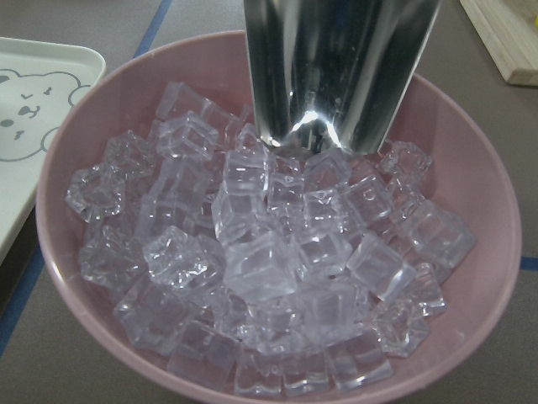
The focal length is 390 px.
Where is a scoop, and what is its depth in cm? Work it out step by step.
Position in the image: (333, 62)
Opposite edges: (250, 77), (411, 77)
Size in pixels = 411 − 250 = 161 px
Actual size ≈ 7.7 cm
Depth = focal length × actual size / size in pixels = 390 × 7.7 / 161 = 18.7 cm
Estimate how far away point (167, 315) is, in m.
0.157
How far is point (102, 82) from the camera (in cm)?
19.3
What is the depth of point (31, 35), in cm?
36.5
